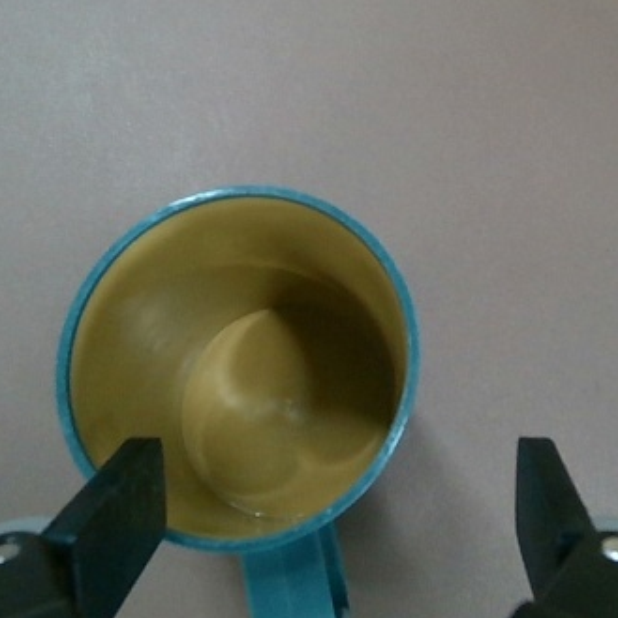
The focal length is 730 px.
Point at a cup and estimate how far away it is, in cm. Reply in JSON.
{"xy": [239, 333], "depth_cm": 24.6}
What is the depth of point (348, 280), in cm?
20.9
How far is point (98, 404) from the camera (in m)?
0.17
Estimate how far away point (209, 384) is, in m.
0.24
